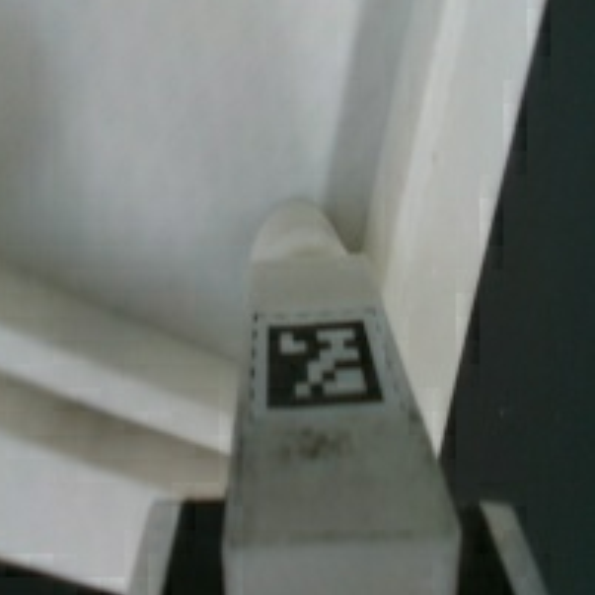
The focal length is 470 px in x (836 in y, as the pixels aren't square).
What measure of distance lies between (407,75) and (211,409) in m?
0.079

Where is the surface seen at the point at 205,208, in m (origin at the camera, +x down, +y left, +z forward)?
(-0.016, 0.029, 0.146)

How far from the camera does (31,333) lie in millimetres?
120

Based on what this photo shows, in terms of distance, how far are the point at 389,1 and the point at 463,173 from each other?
0.040 meters

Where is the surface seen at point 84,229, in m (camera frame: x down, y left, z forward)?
(-0.012, 0.064, 0.141)

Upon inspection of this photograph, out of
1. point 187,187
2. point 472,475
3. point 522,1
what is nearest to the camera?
point 522,1

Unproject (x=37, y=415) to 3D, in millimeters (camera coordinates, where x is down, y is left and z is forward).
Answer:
(18, 69, 124)

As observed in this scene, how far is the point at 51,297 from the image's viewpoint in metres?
0.137

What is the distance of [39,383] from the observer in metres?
0.120

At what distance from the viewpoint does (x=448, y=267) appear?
13.2 centimetres

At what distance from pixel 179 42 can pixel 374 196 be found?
66 millimetres

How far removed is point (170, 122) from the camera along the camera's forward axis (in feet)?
0.462

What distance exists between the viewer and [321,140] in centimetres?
14.8

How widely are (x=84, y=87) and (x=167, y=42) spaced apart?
2.5 cm

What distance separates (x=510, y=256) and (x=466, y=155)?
0.168 ft

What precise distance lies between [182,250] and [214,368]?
2.3cm

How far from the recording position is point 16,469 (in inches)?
4.86

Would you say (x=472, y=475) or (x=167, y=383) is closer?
(x=167, y=383)

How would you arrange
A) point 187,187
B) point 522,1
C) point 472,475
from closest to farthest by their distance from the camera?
point 522,1, point 187,187, point 472,475

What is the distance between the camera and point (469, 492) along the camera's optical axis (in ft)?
0.587

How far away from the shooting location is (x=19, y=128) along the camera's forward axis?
0.135 metres

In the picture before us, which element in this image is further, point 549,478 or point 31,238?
point 549,478
